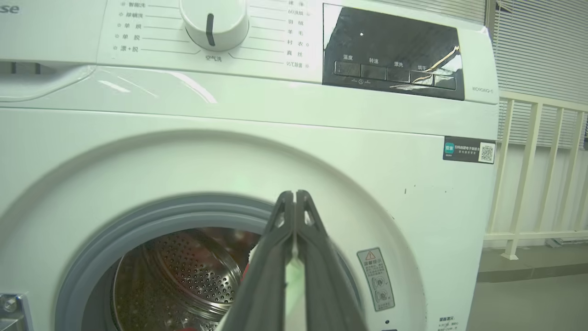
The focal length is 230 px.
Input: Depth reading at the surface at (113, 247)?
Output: Somewhere near 8.2 inches.
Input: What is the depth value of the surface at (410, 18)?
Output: 9.1 inches or so.
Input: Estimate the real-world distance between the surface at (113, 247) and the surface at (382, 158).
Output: Looks like 10.9 inches.
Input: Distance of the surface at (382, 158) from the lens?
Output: About 8.8 inches.
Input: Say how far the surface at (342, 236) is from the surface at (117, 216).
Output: It comes to 8.9 inches.
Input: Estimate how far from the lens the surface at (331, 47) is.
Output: 8.4 inches, roughly.
